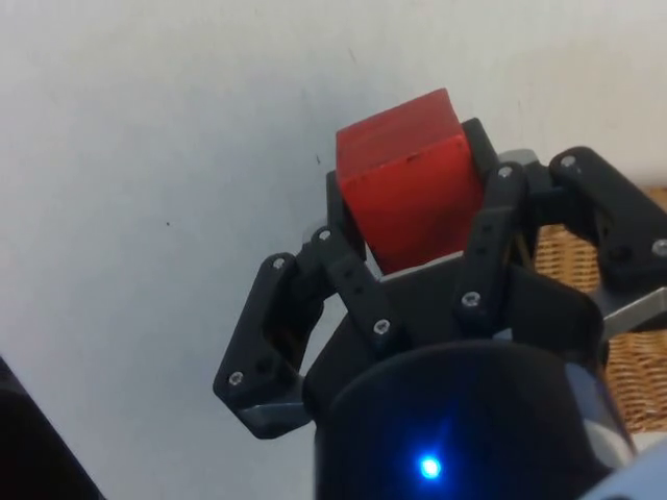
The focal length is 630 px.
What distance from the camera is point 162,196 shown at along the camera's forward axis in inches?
16.53

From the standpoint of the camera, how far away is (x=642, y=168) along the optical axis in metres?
0.40

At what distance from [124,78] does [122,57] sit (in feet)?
0.04

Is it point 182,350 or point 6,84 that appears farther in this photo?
point 182,350

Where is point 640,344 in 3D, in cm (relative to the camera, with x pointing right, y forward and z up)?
(22.3, 46.7, -6.1)

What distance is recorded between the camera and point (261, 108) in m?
0.38

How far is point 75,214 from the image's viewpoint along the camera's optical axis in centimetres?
43.0

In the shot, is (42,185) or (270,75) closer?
(270,75)

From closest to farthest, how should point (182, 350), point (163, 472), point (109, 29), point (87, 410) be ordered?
point (109, 29)
point (182, 350)
point (87, 410)
point (163, 472)

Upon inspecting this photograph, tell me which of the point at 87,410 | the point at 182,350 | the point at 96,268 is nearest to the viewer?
the point at 96,268

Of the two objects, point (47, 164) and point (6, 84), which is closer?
point (6, 84)

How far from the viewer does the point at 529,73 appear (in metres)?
0.37

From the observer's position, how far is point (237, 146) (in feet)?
1.31

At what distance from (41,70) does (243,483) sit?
1.271ft

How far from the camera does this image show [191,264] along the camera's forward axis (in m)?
0.45

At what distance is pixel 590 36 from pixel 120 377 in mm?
414

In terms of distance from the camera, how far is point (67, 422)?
54.6 centimetres

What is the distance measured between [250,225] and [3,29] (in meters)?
0.18

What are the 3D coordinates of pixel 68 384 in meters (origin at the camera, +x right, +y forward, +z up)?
(-0.218, 0.521, -0.101)

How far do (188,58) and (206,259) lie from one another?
140 millimetres

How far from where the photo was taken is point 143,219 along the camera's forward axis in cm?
43.0

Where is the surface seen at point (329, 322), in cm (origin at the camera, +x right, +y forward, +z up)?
(-0.4, 48.2, -4.7)

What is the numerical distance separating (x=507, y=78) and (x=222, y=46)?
0.17 m
